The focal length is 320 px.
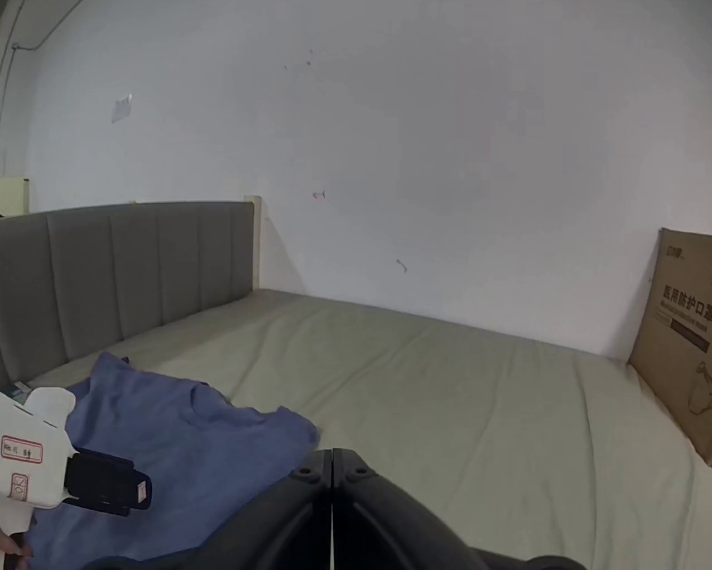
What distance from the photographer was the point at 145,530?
21.9 centimetres

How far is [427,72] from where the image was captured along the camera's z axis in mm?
940

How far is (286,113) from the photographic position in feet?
3.698

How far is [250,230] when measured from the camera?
1.179m

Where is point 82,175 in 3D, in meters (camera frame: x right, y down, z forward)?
(-1.926, -0.875, 1.637)

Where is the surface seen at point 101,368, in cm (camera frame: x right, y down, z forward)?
(-50.9, 15.3, 48.1)

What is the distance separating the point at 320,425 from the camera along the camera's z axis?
0.469m

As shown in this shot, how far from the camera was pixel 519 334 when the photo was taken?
39.84 inches

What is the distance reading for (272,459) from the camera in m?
0.376

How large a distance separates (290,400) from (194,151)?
1.308 m

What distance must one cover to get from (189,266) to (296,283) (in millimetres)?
458

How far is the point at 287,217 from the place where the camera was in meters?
1.212

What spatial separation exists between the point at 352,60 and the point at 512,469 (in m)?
1.293

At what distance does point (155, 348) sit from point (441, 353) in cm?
72.1

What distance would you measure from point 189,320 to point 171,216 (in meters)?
0.313

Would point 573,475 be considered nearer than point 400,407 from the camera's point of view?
Yes

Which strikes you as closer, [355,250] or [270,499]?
[270,499]

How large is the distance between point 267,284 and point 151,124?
113.7 cm

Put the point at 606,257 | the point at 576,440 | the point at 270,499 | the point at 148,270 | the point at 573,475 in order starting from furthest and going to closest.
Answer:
the point at 606,257 > the point at 148,270 > the point at 576,440 > the point at 573,475 > the point at 270,499

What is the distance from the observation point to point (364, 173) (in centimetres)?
109.0

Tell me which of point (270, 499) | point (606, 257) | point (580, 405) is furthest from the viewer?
point (606, 257)

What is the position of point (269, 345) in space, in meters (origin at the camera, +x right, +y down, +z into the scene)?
(-0.210, 0.146, 0.741)

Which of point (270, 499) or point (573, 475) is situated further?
point (573, 475)
